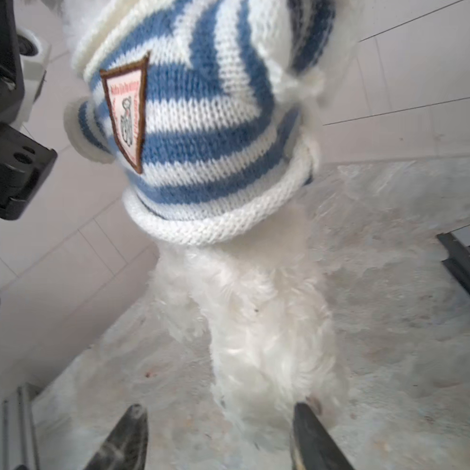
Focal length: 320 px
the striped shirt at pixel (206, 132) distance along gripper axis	3.0 cm
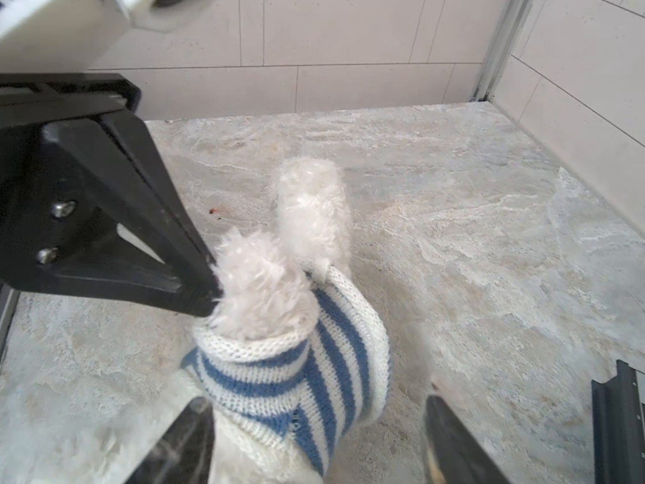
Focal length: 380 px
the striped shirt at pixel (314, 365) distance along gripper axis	6.6 cm
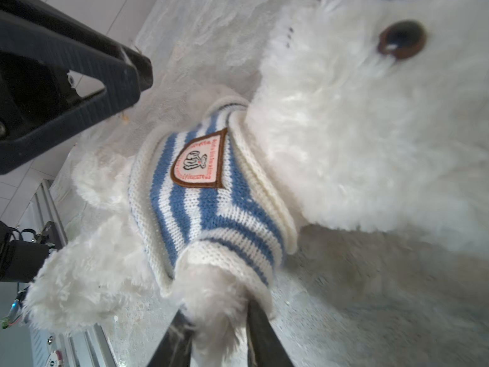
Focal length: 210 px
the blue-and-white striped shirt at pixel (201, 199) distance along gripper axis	3.6 cm
